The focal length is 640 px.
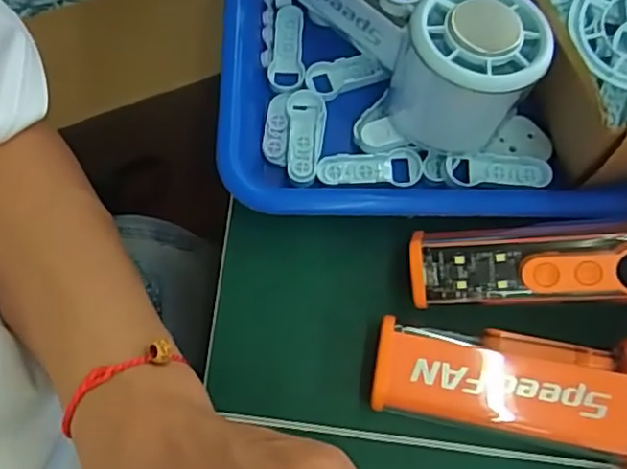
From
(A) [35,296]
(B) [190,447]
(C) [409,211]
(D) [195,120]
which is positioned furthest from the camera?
(D) [195,120]

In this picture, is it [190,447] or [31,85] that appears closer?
[190,447]

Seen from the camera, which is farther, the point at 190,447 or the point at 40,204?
the point at 40,204

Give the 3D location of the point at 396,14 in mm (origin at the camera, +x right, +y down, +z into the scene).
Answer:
(36, -96, 278)

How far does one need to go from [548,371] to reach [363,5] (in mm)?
172

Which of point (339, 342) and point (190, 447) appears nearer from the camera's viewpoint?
point (190, 447)

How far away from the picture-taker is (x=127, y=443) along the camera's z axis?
0.214 m

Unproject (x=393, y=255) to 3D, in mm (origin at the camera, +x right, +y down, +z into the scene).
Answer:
(36, 9, 298)

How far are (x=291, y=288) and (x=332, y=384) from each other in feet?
0.156

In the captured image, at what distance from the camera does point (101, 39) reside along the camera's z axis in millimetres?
648

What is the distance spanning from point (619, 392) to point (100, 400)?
19.6cm

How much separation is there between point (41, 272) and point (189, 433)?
9.2 centimetres

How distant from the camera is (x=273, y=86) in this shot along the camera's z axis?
324 millimetres

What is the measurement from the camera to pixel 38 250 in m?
0.255

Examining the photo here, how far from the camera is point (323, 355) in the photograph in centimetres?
30.0

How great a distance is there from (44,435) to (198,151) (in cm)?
29.9

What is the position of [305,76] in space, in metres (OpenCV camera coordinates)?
(-0.004, -0.082, 0.325)

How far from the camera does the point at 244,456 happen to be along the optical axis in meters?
0.203

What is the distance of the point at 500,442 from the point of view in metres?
0.292

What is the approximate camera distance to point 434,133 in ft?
0.985

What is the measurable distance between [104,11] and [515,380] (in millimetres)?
549

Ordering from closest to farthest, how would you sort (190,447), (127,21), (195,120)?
(190,447) → (195,120) → (127,21)

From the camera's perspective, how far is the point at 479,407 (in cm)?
26.6
